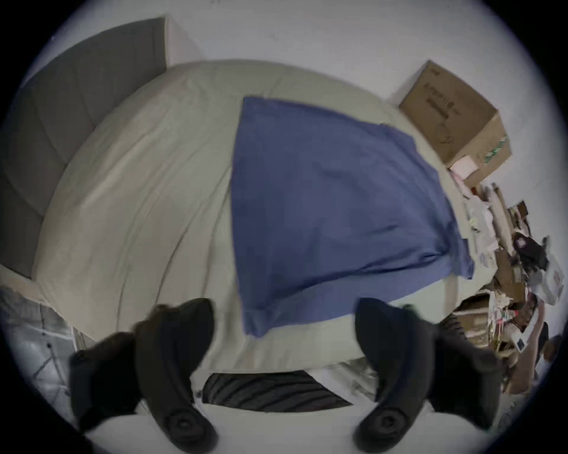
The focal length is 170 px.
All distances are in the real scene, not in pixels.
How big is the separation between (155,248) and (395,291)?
13.36 inches

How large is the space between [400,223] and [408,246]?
1.76 inches

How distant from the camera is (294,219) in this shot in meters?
0.22

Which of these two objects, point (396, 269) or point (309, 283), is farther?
point (396, 269)

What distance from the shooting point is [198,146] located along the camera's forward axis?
248 mm

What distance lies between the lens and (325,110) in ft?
1.30

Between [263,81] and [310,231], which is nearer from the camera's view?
[310,231]

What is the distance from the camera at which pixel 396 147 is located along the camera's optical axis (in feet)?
1.37

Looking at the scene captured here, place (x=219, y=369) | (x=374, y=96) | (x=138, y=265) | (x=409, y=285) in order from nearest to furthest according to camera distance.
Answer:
(x=219, y=369), (x=138, y=265), (x=409, y=285), (x=374, y=96)

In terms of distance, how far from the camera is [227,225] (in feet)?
0.67

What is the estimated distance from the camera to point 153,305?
142 millimetres

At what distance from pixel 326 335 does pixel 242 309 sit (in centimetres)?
10.4

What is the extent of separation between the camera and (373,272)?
21.5 cm

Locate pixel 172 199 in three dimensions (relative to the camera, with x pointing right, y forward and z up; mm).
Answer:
(-156, 200, 39)

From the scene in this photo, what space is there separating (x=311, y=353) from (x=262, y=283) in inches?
4.10

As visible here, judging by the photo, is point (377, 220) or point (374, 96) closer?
point (377, 220)

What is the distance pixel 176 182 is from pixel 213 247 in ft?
0.40

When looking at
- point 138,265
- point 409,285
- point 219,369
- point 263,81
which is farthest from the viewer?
point 263,81

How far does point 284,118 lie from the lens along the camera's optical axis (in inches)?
13.03

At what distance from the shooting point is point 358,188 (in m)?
0.28

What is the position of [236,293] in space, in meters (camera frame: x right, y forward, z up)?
(-0.053, 0.173, -0.073)

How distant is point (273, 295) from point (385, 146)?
48.9 centimetres

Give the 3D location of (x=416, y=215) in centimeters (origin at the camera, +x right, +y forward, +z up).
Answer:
(28.2, 28.8, 2.6)
